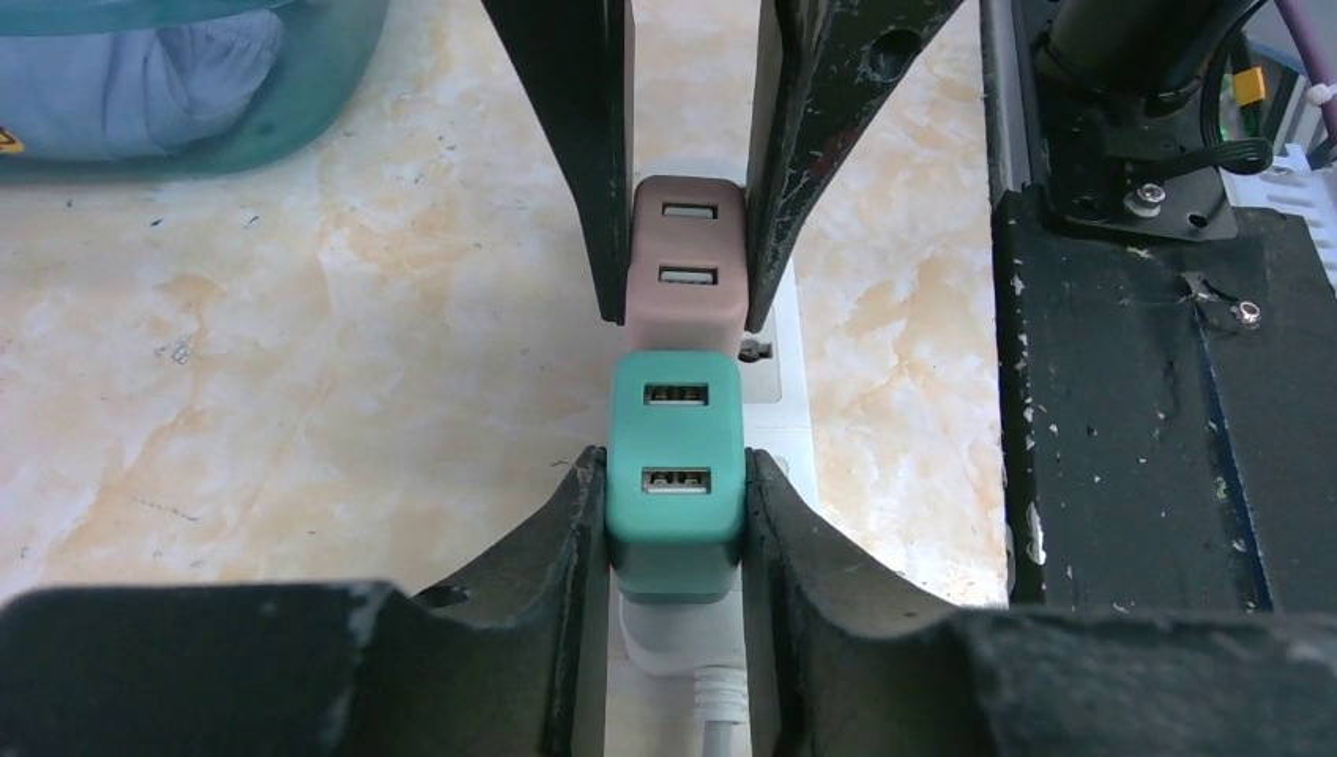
Question: How wide is the teal plug where the fingers would close on it, in meters? Just the number.
Answer: 0.025

Question: How long does the teal plug measure from end to end, in meters? Just the number.
Answer: 0.051

Question: i need the depth for the teal plug
[meters] Just the number.
Answer: 0.127

